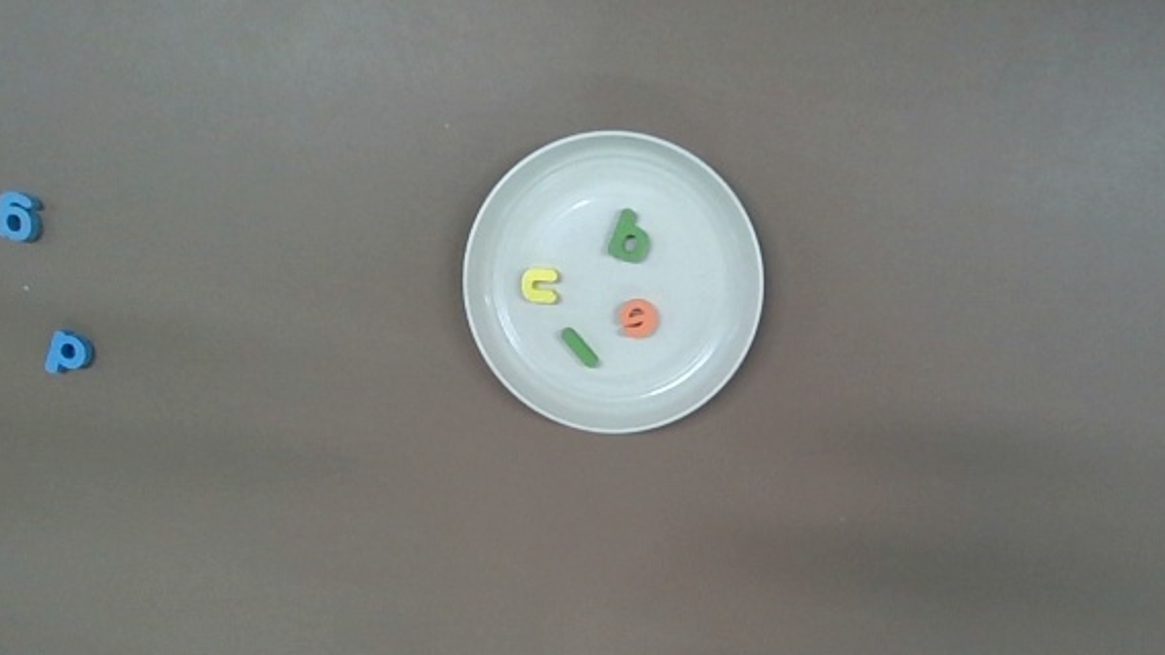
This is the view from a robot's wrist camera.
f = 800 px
[INFO] the beige plate width, estimated: 19.9 centimeters
[INFO] the beige plate depth estimate: 55.2 centimeters
